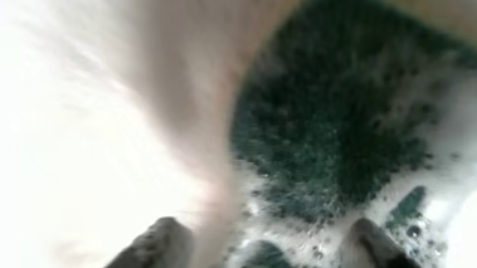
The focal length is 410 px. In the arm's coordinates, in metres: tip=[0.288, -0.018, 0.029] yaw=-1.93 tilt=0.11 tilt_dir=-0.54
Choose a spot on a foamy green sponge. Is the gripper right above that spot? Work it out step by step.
Foamy green sponge: pixel (349, 121)
Where the gripper would land: (260, 217)
Offset right in the picture ≈ 0.020 m
Offset up in the picture ≈ 0.028 m
Picture right, in the arm's axes = (cos(yaw), sin(yaw)) = (cos(-1.93), sin(-1.93)) = (-0.352, -0.936)
Picture up, in the arm's axes = (-sin(yaw), cos(yaw)) = (0.936, -0.352)
Move = offset right × picture right + offset up × picture up = 0.020 × (-0.352, -0.936) + 0.028 × (0.936, -0.352) = (0.019, -0.029) m
Target = tip + move = (0.288, -0.018) + (0.019, -0.029) = (0.307, -0.047) m
Distance to move = √(0.019² + (-0.029)²) = 0.035 m
Lined up (within 0.02 m)? 0.035 ≥ 0.02, so no
